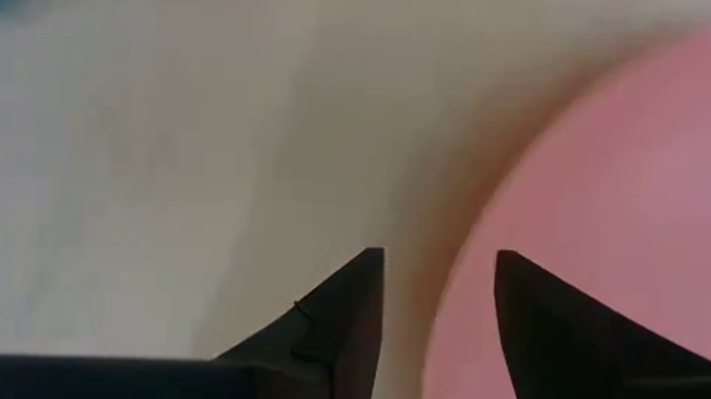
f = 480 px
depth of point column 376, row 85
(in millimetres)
166 millimetres.
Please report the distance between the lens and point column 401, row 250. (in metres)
0.192 metres.
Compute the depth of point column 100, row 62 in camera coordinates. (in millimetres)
142 millimetres.
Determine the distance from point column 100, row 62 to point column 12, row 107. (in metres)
0.027 metres.
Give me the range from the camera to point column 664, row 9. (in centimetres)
18.9 centimetres.
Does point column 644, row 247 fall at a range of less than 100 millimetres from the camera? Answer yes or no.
No.
